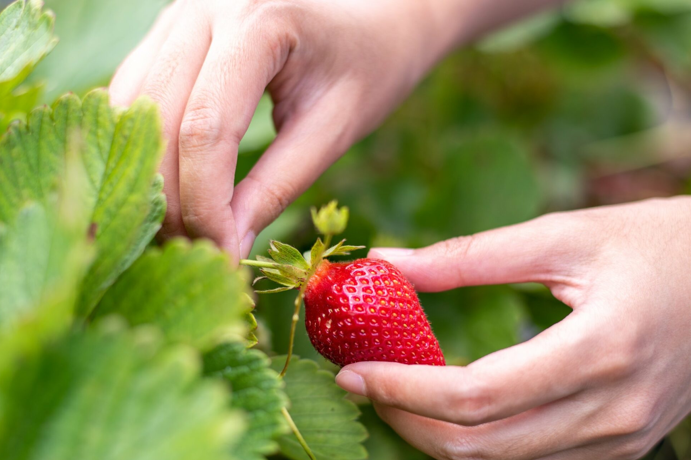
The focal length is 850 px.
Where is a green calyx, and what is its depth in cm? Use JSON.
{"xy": [308, 261], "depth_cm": 18.2}
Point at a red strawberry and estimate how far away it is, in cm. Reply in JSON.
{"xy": [351, 300], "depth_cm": 17.7}
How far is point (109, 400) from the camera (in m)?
0.11
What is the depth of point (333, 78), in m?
0.23
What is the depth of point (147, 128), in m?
0.14
